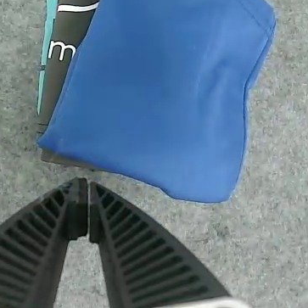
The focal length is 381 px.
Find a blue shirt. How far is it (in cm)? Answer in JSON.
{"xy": [166, 67], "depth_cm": 26.7}
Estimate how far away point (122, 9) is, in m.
0.265
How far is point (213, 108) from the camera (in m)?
0.274
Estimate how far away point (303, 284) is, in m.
0.383
